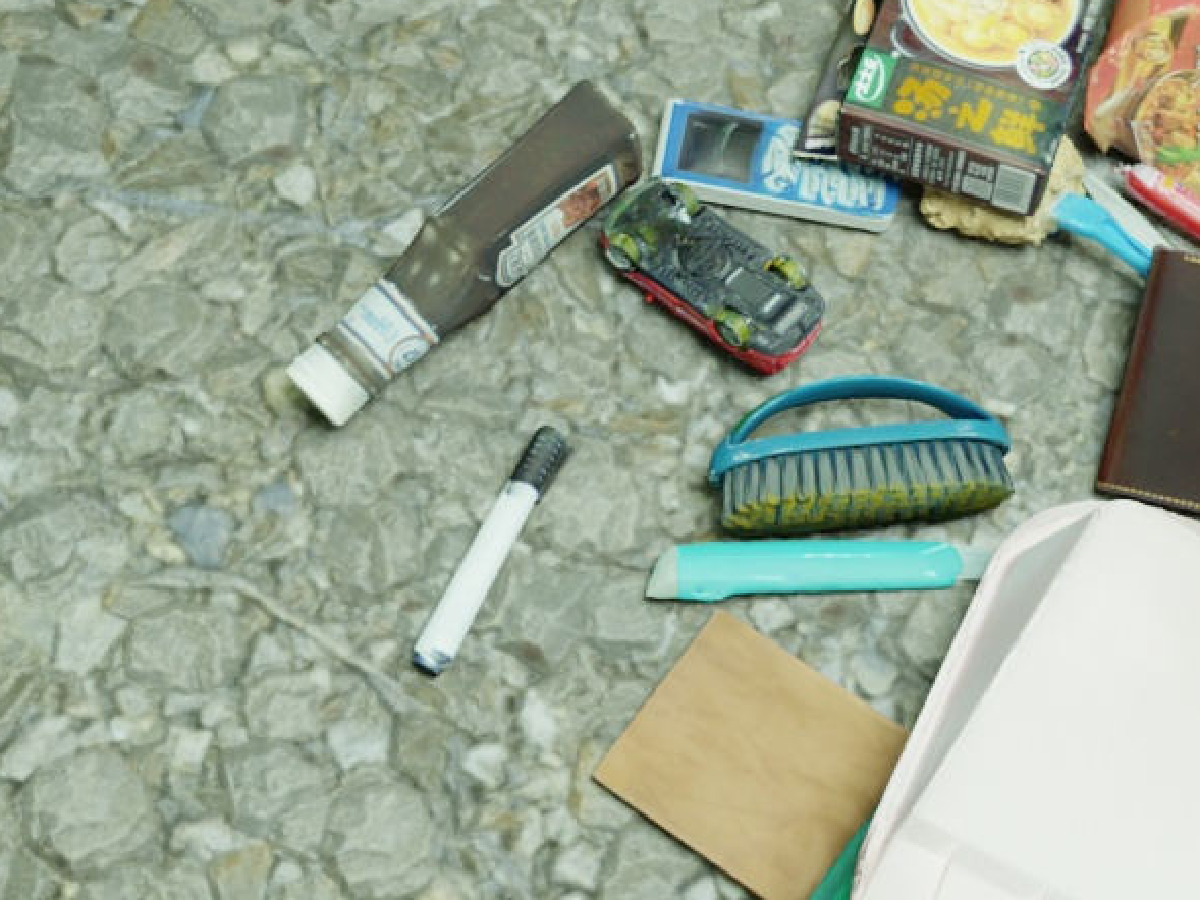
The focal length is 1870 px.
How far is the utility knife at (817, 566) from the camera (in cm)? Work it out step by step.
Opposite edges: (651, 572), (987, 561)
Actual span across the line of sight ≈ 15.8 cm
Span in pixels = sqrt((987 - 651)^2 + (572 - 561)^2) = 336 px
Depth = focal length * actual span / span in pixels = 1870 * 15.8 / 336 = 87.9 cm
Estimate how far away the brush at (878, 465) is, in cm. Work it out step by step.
Opposite edges: (708, 465), (1010, 440)
Actual span across the line of sight ≈ 14.2 cm
Span in pixels = sqrt((1010 - 708)^2 + (465 - 440)^2) = 303 px
Depth = focal length * actual span / span in pixels = 1870 * 14.2 / 303 = 87.6 cm
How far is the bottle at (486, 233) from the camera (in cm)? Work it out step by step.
Opposite edges: (307, 401), (625, 115)
Actual span across the line of sight ≈ 20.1 cm
Span in pixels = sqrt((625 - 307)^2 + (401 - 115)^2) = 428 px
Depth = focal length * actual span / span in pixels = 1870 * 20.1 / 428 = 87.8 cm
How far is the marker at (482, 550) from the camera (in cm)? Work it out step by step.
Opposite edges: (558, 429), (422, 672)
Actual span across the line of sight ≈ 12.8 cm
Span in pixels = sqrt((558 - 422)^2 + (672 - 429)^2) = 278 px
Depth = focal length * actual span / span in pixels = 1870 * 12.8 / 278 = 86.1 cm
